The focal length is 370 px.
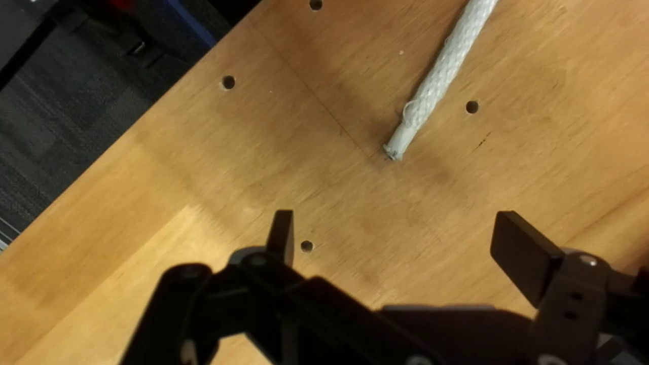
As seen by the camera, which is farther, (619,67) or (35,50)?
(35,50)

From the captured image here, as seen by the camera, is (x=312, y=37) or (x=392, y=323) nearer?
(x=392, y=323)

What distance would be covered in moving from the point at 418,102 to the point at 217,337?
0.20 m

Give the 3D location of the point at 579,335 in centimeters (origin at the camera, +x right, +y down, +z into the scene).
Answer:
(5.2, 3.1, 7.6)

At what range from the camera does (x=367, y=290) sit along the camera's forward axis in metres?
0.29

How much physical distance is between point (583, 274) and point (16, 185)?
1309mm

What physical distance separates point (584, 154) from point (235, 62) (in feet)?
0.87

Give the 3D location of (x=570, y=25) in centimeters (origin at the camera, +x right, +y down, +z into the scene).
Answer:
(17.1, -11.1, 26.0)

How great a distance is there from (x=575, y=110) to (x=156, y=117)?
11.94 inches

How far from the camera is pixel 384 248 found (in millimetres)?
289

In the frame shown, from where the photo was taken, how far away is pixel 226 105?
10.46 inches

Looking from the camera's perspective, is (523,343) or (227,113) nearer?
(523,343)

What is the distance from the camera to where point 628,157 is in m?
0.28

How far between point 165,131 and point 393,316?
0.763 ft

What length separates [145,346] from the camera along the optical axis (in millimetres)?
81

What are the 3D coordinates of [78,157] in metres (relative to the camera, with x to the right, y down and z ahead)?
(-0.676, -0.074, 1.016)

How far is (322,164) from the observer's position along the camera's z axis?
27.5cm

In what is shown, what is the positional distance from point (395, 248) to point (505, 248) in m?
0.14

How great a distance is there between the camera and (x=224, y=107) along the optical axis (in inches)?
10.46

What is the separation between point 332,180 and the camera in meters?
0.28

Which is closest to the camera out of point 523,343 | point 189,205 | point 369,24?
point 523,343

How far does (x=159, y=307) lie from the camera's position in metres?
0.09

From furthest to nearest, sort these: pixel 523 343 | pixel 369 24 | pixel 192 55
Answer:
pixel 192 55, pixel 369 24, pixel 523 343
